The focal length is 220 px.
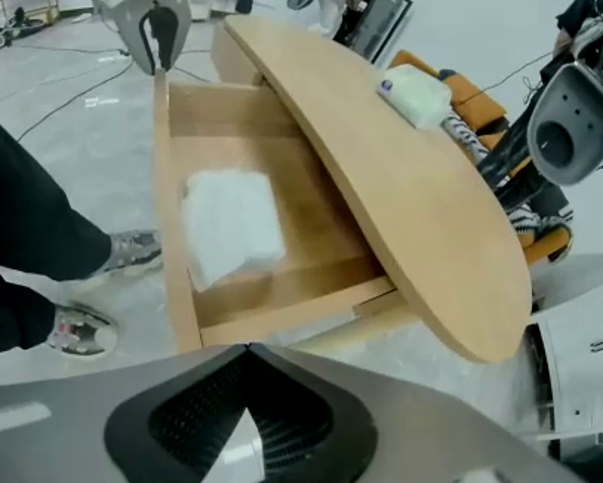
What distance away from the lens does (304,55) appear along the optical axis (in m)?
0.394

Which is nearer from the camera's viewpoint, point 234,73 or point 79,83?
point 234,73

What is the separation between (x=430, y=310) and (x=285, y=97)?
0.940 ft

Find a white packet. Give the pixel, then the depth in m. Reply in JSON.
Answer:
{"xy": [412, 94], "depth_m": 0.384}

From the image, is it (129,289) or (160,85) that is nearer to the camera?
(160,85)

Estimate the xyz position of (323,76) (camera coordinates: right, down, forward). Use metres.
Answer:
(0.052, -0.292, 0.352)

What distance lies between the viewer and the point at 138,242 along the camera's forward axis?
1.423 ft

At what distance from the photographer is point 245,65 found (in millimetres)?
330

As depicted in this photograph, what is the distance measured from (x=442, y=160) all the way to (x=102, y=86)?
52.30 inches

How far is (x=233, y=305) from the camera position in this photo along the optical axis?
0.694 ft

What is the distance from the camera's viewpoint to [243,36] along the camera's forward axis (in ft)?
1.118

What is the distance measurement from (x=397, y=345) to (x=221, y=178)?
0.751 metres

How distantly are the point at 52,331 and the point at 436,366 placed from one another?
1.118 metres

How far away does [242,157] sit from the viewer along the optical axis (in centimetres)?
30.7

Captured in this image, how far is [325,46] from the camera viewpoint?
21.11 inches

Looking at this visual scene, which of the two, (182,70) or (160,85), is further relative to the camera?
(182,70)

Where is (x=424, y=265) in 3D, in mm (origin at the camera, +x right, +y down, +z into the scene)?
(111, 22, 197)

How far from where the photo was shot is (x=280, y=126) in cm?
36.6
